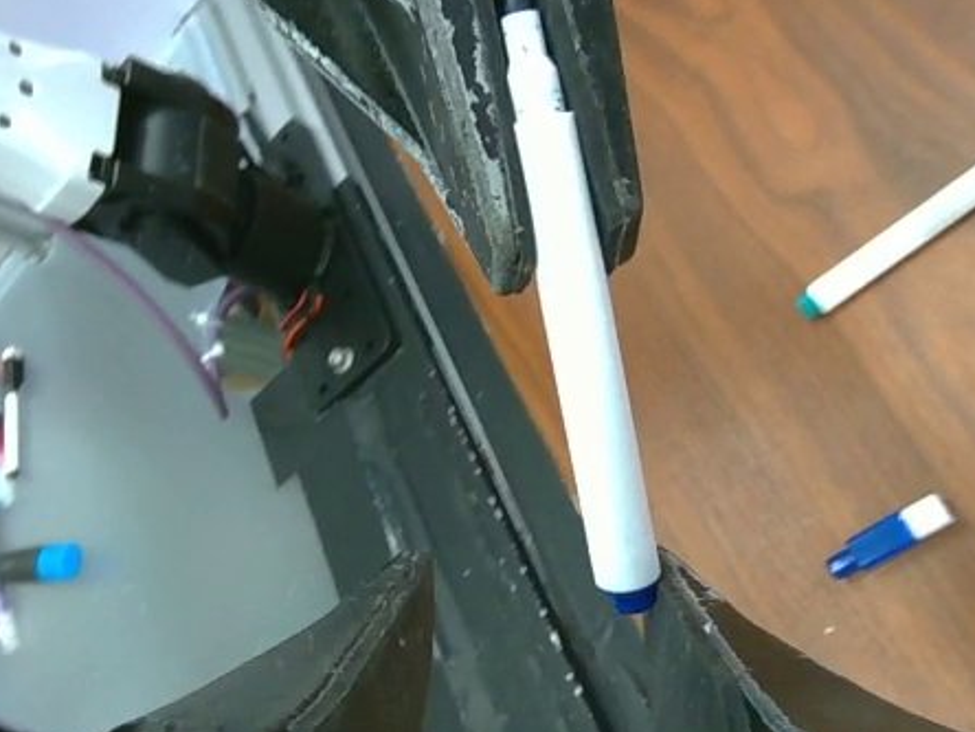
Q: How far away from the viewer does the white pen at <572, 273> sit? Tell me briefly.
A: The depth of the white pen at <572, 273> is 4.4 inches.
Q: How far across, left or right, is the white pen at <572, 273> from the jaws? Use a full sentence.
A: Relative to the jaws, the side-to-side position of the white pen at <572, 273> is 0.2 inches to the right.
